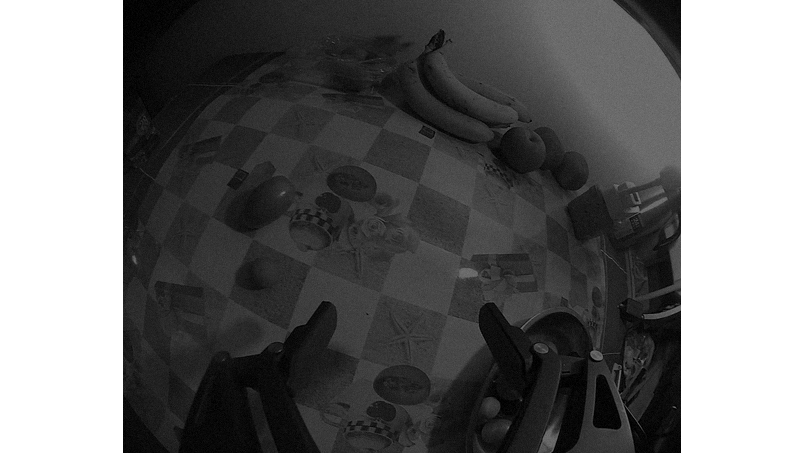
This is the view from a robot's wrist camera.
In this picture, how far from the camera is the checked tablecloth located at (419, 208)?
22.3 centimetres.
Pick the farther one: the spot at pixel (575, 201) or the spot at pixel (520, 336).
The spot at pixel (575, 201).
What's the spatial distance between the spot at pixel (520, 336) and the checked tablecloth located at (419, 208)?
17.0 centimetres.
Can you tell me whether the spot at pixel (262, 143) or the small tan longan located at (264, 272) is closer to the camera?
The small tan longan located at (264, 272).
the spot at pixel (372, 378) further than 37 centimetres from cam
No.
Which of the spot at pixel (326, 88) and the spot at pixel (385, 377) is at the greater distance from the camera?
The spot at pixel (326, 88).
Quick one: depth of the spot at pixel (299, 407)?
13.1 centimetres.
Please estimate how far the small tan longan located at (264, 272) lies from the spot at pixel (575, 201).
46.2 centimetres.
